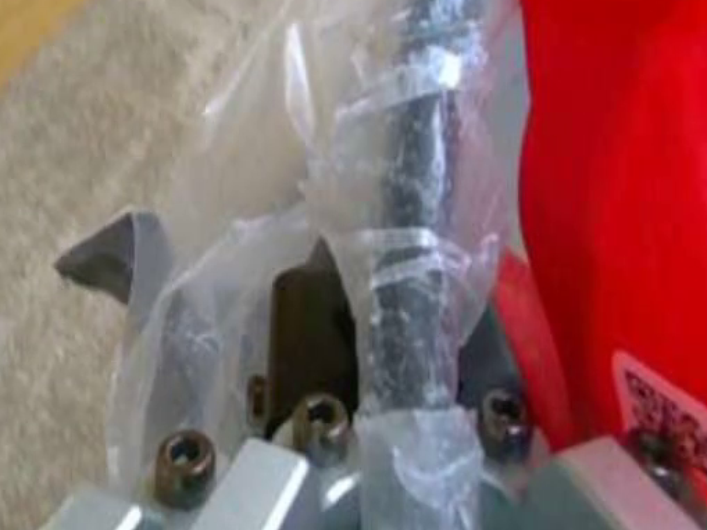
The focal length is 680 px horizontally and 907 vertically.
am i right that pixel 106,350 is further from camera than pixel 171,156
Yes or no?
No.
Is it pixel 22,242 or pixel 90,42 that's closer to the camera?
Pixel 22,242.
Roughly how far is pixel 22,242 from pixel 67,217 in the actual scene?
3.2 cm.
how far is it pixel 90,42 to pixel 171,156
11.5 cm.
